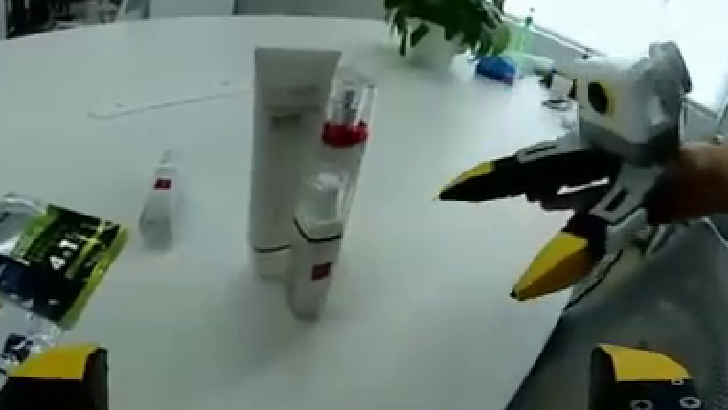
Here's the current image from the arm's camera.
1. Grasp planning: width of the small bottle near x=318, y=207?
1.2 inches.
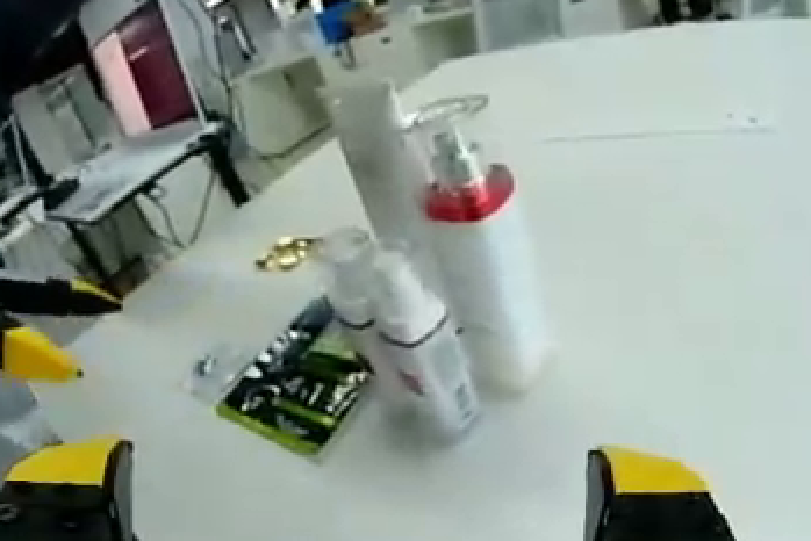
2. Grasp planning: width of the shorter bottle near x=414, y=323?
1.3 inches.
